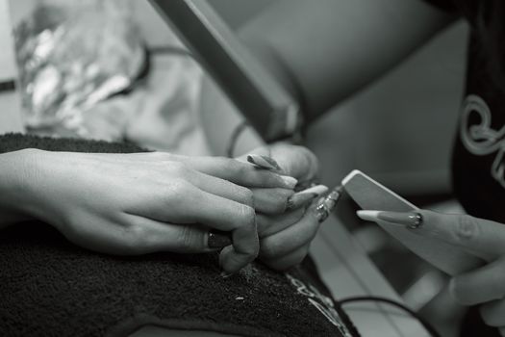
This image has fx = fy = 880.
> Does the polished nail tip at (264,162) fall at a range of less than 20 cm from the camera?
No
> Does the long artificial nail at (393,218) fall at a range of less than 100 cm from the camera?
Yes
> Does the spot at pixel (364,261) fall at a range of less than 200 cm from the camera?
Yes
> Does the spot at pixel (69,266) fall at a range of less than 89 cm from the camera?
Yes
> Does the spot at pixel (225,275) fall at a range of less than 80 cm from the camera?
Yes
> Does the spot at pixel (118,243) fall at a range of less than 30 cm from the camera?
No
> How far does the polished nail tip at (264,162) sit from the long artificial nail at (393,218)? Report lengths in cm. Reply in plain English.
They're about 8.6 cm apart.
